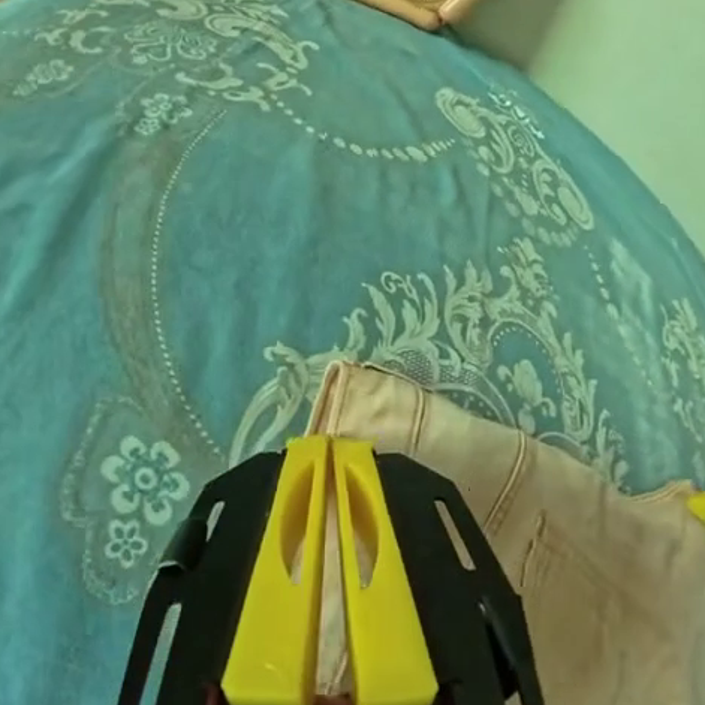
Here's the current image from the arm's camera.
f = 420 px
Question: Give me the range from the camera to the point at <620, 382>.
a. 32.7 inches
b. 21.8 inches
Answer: b. 21.8 inches

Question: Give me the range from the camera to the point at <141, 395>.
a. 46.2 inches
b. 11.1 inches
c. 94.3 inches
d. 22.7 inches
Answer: b. 11.1 inches

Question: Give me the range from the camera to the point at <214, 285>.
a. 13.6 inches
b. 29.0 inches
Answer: a. 13.6 inches

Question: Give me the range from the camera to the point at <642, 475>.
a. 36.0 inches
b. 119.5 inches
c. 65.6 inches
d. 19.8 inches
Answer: d. 19.8 inches

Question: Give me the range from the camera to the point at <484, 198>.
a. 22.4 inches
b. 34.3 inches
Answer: a. 22.4 inches

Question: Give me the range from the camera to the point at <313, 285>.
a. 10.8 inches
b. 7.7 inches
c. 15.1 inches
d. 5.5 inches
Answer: c. 15.1 inches

